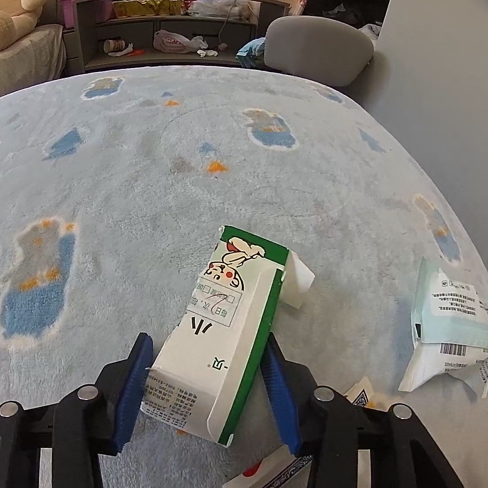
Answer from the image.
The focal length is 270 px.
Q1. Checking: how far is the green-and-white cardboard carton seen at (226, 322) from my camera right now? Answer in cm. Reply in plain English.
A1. Along the camera's viewing axis, the green-and-white cardboard carton seen at (226, 322) is 10.9 centimetres out.

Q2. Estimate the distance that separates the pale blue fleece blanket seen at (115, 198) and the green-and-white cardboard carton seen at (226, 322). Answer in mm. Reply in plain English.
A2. A straight line from the pale blue fleece blanket seen at (115, 198) to the green-and-white cardboard carton seen at (226, 322) would be 118 millimetres long.

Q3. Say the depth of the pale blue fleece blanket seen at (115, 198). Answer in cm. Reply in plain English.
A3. Measured from the camera, the pale blue fleece blanket seen at (115, 198) is 17.2 centimetres away.

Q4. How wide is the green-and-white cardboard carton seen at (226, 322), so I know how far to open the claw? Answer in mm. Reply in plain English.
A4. The physical width of the green-and-white cardboard carton seen at (226, 322) comes out to 35 millimetres.

